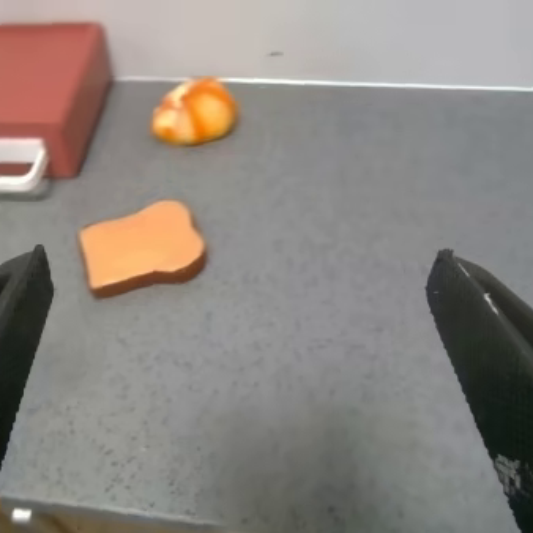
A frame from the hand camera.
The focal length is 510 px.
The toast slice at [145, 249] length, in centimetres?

It comes to about 11.7cm.

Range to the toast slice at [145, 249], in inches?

Roughly 19.7in.

